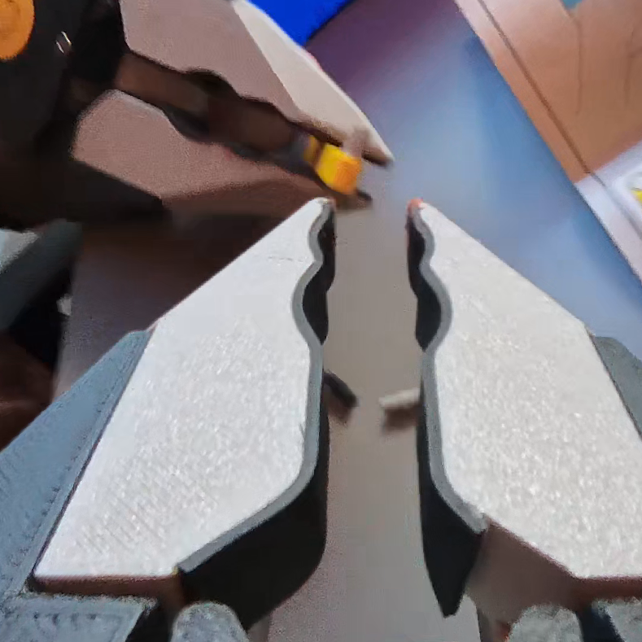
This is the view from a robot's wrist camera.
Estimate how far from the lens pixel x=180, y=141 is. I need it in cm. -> ~18.9 centimeters
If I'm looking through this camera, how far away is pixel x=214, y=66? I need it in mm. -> ~182 millimeters
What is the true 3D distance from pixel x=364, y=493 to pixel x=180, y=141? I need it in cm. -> ~11.9 centimeters
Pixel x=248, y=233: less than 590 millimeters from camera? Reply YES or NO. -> YES
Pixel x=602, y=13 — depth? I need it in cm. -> ~18.3 centimeters
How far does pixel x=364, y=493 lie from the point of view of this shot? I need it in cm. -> ~20.6 centimeters
